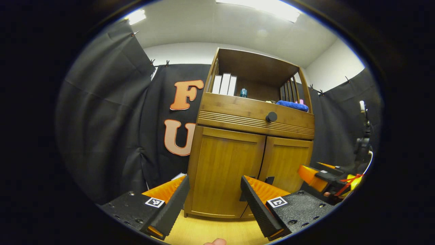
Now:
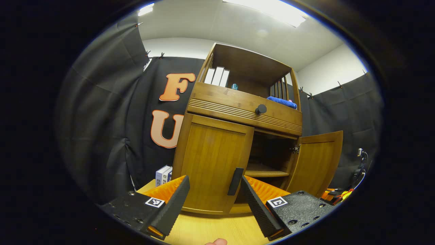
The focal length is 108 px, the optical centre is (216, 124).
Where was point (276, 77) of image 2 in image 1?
[285, 77]
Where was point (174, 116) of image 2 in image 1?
[186, 125]
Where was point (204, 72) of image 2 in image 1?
[211, 80]
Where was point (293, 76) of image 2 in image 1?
[301, 74]
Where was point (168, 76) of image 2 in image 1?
[176, 84]
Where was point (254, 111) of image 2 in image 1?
[264, 119]
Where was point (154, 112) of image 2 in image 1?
[166, 121]
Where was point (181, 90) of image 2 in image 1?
[191, 98]
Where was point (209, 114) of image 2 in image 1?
[219, 125]
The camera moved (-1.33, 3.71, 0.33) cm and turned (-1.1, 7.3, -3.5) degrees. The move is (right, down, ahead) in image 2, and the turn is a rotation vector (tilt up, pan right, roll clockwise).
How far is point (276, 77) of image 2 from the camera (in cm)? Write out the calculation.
Match in image 1: (285, 77)
Lens distortion: too large to triangulate
Estimated depth ≈ 66.4 cm
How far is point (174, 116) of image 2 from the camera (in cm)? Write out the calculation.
Match in image 1: (186, 125)
Lens distortion: small
With the camera's turn undone = (186, 125) rotated by (1.1, -7.3, 3.5) degrees = (171, 121)
Parallax in y = 121 - 116 = 5 px, too small to triangulate
Estimated depth ≈ 70.4 cm
